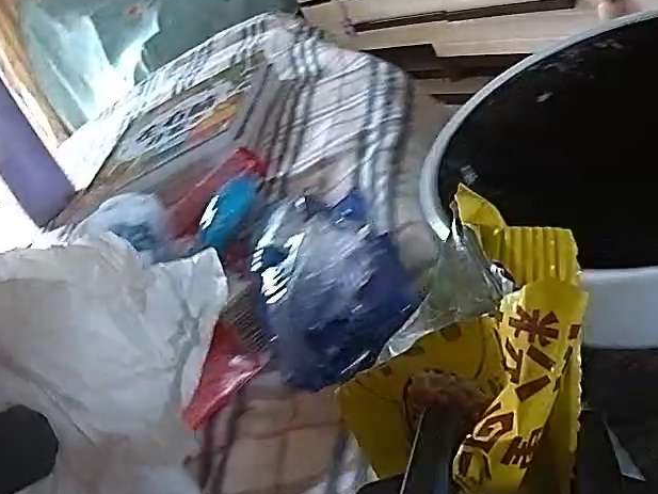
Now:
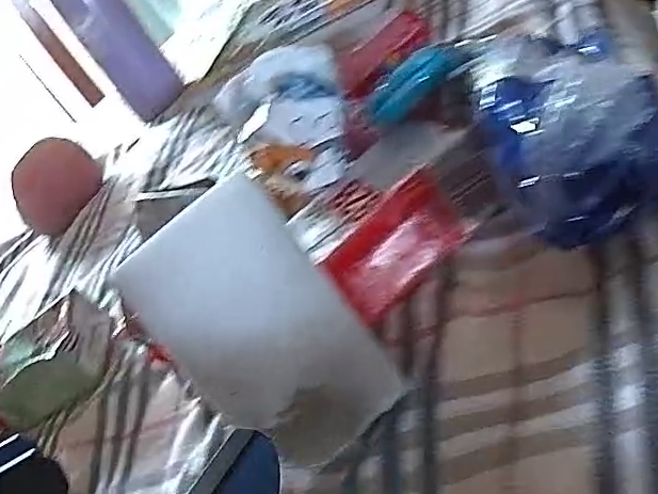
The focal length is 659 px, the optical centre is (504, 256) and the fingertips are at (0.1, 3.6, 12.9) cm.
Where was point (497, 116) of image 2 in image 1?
[262, 277]
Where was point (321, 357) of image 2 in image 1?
[138, 468]
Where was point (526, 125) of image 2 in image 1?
[273, 289]
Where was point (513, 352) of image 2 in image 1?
[275, 471]
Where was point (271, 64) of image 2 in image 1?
[108, 214]
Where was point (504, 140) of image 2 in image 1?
[263, 299]
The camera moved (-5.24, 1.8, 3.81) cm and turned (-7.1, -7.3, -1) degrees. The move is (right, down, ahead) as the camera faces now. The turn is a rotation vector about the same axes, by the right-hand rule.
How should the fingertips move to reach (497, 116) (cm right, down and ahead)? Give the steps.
In image 1: (262, 277)
Lens distortion: too large to triangulate
Estimated depth ≈ 18.4 cm
Right of the camera = (x - centre x) × depth / focal length = (497 - 504) × 18.4 / 659 = -0.2 cm
Down from the camera = (y - centre y) × depth / focal length = (116 - 256) × 18.4 / 659 = -3.9 cm
Offset = (right, down, depth) - fingertips = (-0.2, -3.9, 18.4) - (0.1, 3.6, 12.9) = (-0.3, -7.5, 5.5) cm
Would closing now pinch that exact spot? no
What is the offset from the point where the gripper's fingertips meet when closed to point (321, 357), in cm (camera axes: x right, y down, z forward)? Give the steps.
In image 1: (138, 468)
Lens distortion: too large to triangulate
Estimated depth ≈ 16.7 cm
Right of the camera ≈ -4.8 cm
Down from the camera ≈ 2.7 cm
Offset = (right, down, depth) - fingertips = (-4.8, 2.7, 16.7) - (0.1, 3.6, 12.9) = (-4.9, -0.9, 3.8) cm
Would closing now pinch that exact spot? no
